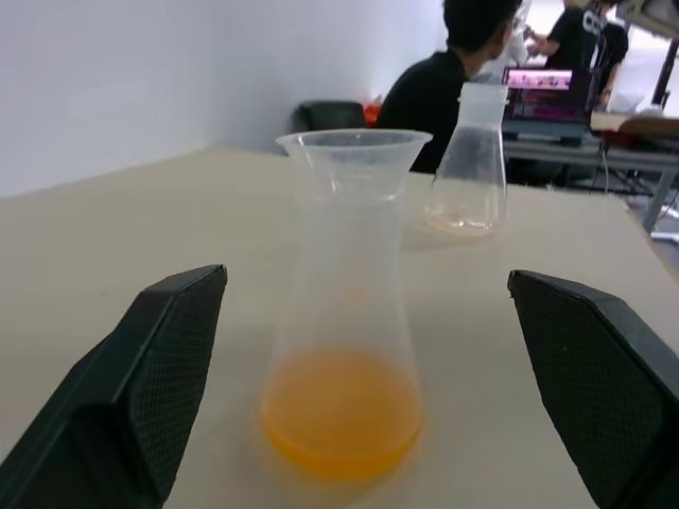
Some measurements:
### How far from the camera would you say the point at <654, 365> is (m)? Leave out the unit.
0.060

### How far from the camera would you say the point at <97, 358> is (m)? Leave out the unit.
0.061

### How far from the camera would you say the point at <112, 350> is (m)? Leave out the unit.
0.062

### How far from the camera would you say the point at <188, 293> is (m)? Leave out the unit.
0.077

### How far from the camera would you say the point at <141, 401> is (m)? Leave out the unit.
0.060

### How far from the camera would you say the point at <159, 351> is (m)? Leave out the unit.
0.065

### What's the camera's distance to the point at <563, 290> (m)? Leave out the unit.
0.081

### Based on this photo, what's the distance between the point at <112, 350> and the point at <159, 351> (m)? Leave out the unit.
0.007

